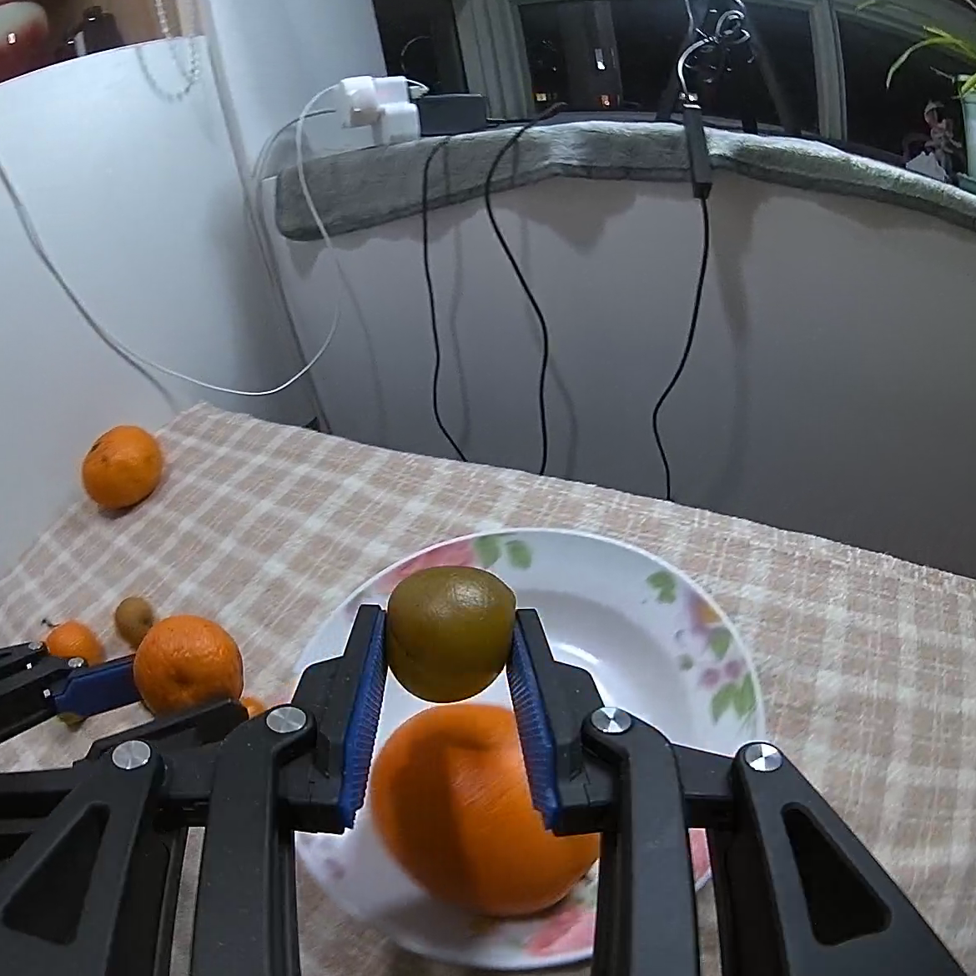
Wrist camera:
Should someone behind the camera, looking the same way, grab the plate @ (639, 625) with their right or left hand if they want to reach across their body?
left
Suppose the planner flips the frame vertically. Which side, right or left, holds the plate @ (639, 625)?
right
